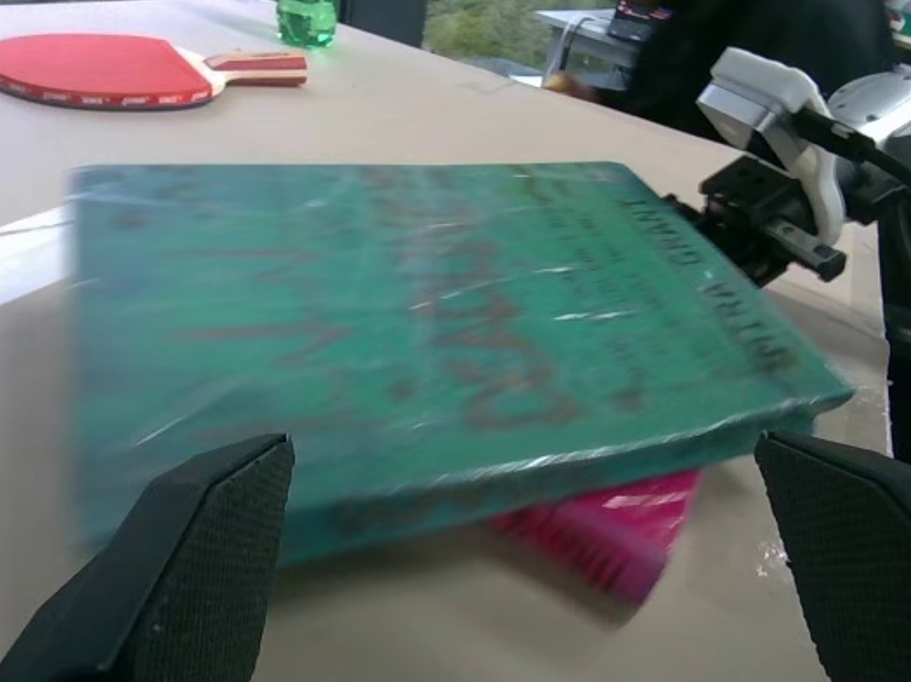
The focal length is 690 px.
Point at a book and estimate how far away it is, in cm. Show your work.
Pixel: (429, 334)
Endpoints: (73, 367), (824, 361)
Size in pixels = √((824 − 73)² + (367 − 361)²) = 751 px
True size ≈ 24.0 cm
Depth = focal length × true size / size in pixels = 690 × 24.0 / 751 = 22.1 cm
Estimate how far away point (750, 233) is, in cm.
31.2
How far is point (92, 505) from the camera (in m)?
0.151
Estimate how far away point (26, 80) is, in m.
0.440
